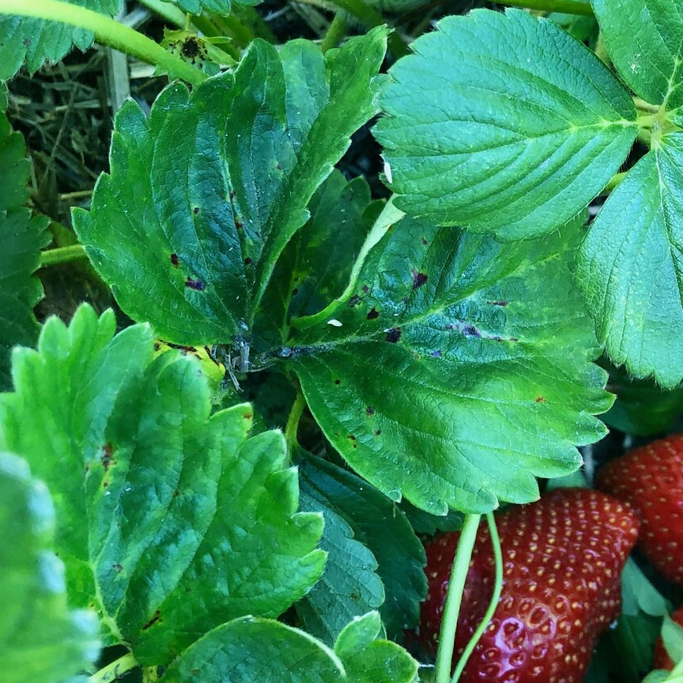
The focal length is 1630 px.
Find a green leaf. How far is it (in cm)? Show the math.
Position in the image: (155, 487)
Endpoints: (42, 329), (248, 611)
Span in pixels = √((248 − 42)² + (611 − 329)²) = 349 px
Actual span ≈ 5.7 cm
Depth = focal length × actual span / span in pixels = 1630 × 5.7 / 349 = 26.6 cm
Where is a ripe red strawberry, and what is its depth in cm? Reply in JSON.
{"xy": [535, 601], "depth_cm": 33.5}
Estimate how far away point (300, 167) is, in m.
0.30
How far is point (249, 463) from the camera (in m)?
0.27
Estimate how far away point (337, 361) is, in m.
0.31
